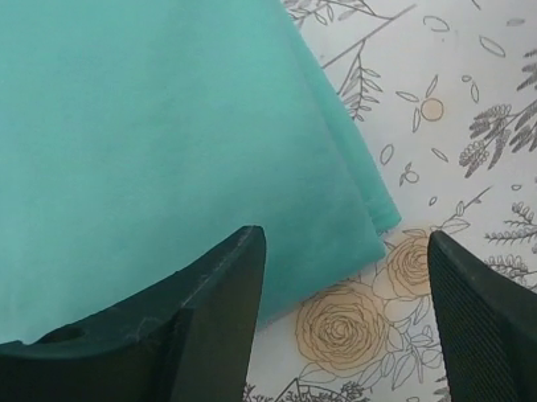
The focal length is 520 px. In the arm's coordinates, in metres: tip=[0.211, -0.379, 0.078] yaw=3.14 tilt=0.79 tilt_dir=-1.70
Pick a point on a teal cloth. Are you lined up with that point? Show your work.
Teal cloth: at (135, 105)
Spot straight below the gripper: (330, 219)
Gap right in the picture ~ -0.066 m
Gap up in the picture ~ 0.041 m
Picture right, in the arm's axes = (cos(yaw), sin(yaw)) = (cos(3.14), sin(3.14)) = (-1.000, 0.002)
Picture up, in the arm's axes = (-sin(yaw), cos(yaw)) = (-0.002, -1.000)
Move = gap right * picture right + gap up * picture up = -0.066 * (-1.000, 0.002) + 0.041 * (-0.002, -1.000) = (0.066, -0.041) m
New position = tip + move = (0.211, -0.379) + (0.066, -0.041) = (0.277, -0.420) m
Length of the move = sqrt(0.066**2 + (-0.041)**2) = 0.078 m
Lined up (within 0.02 m)? 0.078 >= 0.02, so no
